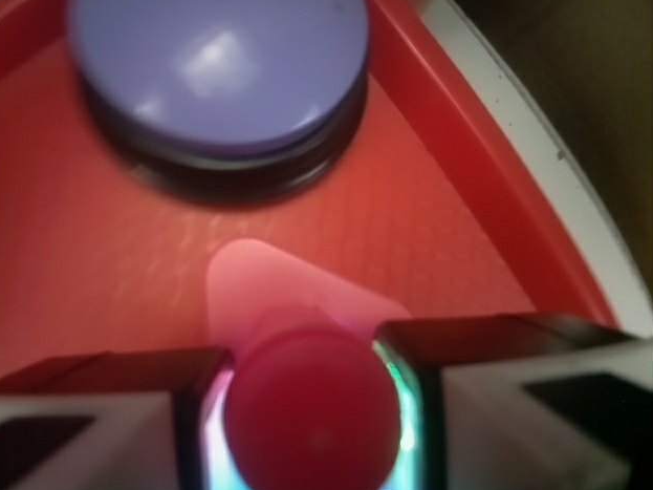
Is point <375, 220> or is the purple-blue button at <214, 69> the farther one from the camera? -> point <375, 220>
is point <14, 262> behind point <513, 256> depth-wise
Answer yes or no. -> no
From where this photo was taken, how far away is point <593, 14>? -> about 124 mm
